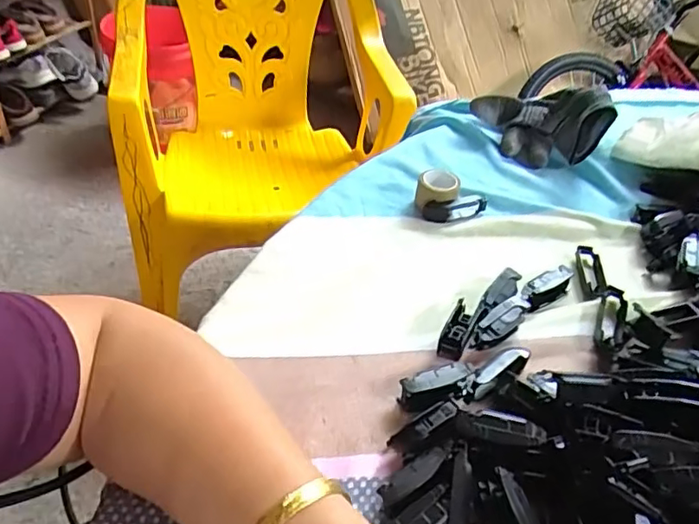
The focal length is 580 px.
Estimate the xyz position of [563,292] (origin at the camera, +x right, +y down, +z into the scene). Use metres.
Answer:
(0.159, 0.023, 0.432)

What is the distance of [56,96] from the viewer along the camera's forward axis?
7.089 feet

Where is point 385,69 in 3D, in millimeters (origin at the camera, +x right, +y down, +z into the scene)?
(75, -402, 1217)

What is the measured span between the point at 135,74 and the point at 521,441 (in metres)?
0.955

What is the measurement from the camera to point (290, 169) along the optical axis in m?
1.423

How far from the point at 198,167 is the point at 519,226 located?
105.7cm

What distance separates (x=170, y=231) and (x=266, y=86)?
47.9 cm

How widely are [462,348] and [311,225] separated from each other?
0.536 feet

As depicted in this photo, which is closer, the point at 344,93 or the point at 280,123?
the point at 280,123

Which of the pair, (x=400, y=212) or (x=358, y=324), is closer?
(x=358, y=324)

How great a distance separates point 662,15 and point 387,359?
2127 millimetres

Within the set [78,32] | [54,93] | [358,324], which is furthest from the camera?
[78,32]

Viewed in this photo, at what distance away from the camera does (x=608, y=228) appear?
0.491m

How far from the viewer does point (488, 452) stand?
0.303m

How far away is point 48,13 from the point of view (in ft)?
7.319

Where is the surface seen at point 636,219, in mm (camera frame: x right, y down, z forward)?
(248, -37, 502)

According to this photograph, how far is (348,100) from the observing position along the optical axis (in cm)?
235.5

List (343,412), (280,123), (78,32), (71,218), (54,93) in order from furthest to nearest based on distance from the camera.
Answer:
1. (78,32)
2. (54,93)
3. (71,218)
4. (280,123)
5. (343,412)

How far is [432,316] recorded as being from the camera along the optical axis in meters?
0.406

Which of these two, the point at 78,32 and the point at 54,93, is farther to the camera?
the point at 78,32

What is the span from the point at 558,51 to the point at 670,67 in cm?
37.9

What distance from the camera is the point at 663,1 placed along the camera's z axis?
196.3 centimetres

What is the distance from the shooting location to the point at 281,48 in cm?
139.6
